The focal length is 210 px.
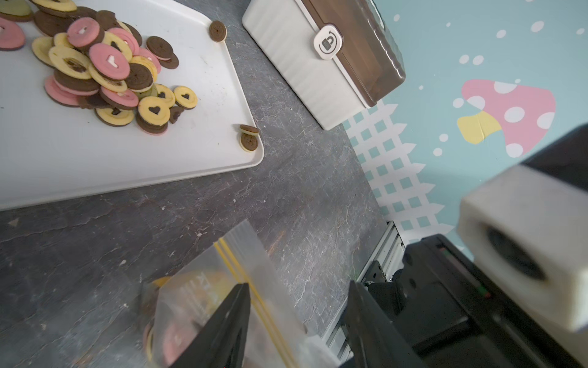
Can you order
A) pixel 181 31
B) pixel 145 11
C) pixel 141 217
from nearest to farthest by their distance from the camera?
pixel 141 217 → pixel 145 11 → pixel 181 31

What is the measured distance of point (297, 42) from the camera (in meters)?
0.427

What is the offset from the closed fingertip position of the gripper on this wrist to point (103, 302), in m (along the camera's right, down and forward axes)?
(-0.163, 0.048, 0.078)

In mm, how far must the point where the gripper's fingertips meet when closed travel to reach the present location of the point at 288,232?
253

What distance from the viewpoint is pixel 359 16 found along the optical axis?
37.5 cm

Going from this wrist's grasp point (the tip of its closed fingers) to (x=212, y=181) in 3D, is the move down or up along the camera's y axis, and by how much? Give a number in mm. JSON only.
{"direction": "up", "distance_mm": 47}

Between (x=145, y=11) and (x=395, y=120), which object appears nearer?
(x=145, y=11)

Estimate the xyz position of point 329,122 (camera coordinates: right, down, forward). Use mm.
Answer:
(84, -133, 526)

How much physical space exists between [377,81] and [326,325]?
443 millimetres

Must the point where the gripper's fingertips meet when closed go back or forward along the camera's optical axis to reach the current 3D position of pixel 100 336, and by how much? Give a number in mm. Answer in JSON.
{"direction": "forward", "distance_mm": 71}

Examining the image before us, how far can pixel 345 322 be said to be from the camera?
367 mm

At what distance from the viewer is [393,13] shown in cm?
56.1

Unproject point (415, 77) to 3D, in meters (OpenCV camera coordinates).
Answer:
(0.322, -0.257, 0.560)

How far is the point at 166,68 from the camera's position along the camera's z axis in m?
0.284

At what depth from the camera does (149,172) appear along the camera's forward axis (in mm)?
228

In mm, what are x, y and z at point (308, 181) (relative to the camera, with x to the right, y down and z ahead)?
(25, 5, 433)

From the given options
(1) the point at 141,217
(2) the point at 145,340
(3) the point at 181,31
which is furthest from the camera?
(3) the point at 181,31

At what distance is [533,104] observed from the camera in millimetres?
442

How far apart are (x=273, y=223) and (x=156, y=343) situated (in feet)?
0.608

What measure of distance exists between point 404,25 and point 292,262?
630mm

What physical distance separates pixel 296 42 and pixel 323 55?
0.214ft

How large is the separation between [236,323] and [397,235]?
685 mm

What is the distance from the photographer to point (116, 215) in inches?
7.79

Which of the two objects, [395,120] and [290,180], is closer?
[290,180]

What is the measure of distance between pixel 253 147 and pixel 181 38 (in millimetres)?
191

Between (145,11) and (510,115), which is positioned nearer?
(145,11)

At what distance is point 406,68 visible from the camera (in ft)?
1.862
